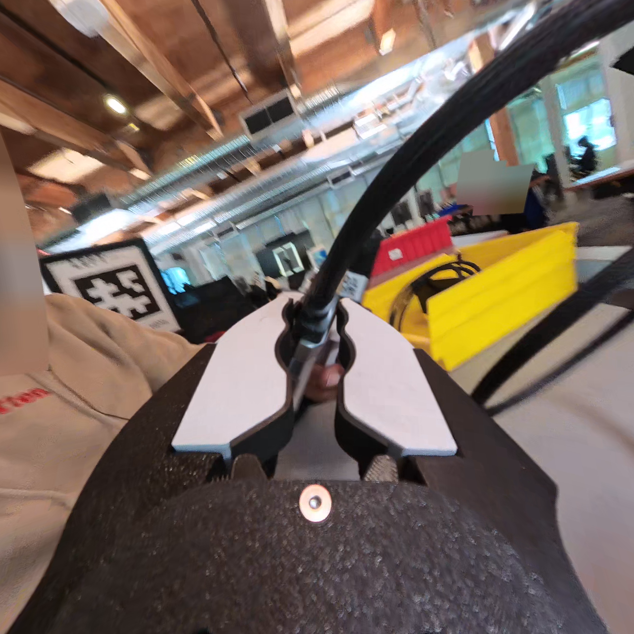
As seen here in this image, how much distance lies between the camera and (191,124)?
12.320ft

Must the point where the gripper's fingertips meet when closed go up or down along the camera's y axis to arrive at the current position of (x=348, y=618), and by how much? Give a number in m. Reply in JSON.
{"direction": "down", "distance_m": 0.051}

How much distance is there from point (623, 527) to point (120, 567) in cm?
23.3

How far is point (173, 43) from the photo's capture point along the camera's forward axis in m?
2.655

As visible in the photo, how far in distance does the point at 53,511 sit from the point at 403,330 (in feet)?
1.690

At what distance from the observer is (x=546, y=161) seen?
179.57 inches

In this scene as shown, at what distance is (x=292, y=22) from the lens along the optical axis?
113.95 inches

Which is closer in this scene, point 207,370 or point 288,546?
point 288,546

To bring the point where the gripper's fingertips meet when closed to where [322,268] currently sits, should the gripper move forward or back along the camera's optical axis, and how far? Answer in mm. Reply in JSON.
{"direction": "back", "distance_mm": 38}

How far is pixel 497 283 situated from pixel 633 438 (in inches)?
8.05

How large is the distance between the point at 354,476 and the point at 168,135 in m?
4.962

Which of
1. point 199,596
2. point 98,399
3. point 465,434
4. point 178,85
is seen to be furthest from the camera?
point 178,85

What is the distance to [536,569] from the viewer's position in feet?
0.148

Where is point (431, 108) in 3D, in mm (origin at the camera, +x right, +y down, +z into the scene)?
(2030, -3706, 4720)

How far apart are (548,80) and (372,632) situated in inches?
264.85

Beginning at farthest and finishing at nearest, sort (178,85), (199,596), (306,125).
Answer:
(306,125), (178,85), (199,596)

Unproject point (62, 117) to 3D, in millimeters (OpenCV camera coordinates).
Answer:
(-2724, -2137, 2847)

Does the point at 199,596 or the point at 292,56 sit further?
the point at 292,56

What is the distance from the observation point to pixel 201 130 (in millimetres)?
3878

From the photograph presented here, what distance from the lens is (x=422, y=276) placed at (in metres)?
0.485

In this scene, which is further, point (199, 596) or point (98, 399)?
point (98, 399)

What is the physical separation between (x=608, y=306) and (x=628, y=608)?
0.351m

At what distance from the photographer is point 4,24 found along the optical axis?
2.014 m

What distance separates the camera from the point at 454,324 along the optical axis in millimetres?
327

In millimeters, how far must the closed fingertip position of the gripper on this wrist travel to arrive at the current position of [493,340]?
323

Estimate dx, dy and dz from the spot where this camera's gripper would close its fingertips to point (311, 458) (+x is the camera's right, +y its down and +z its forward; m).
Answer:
(-0.005, 0.163, 0.147)

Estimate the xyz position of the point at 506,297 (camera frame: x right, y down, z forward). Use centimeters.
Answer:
(25.2, -2.7, 35.3)
